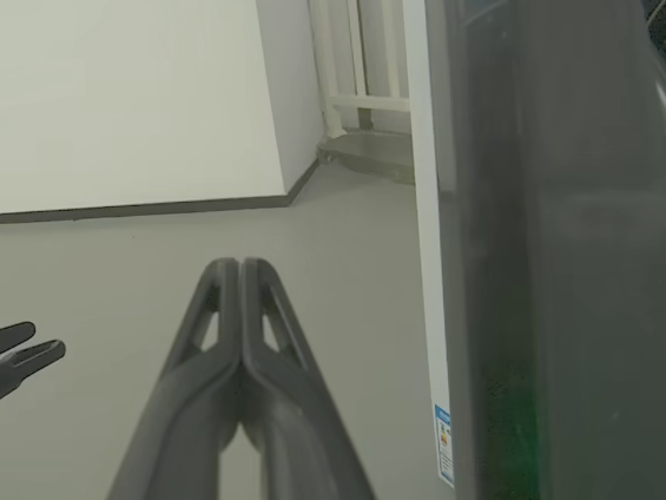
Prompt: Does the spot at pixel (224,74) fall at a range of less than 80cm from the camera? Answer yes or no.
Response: No

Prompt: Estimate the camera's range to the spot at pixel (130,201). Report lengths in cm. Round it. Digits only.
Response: 201

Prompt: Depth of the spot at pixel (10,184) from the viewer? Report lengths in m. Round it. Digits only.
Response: 2.14

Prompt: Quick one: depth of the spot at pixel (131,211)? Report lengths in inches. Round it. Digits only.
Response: 79

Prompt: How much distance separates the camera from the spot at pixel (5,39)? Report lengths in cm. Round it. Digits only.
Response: 194

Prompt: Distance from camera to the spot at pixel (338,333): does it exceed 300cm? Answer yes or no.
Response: No

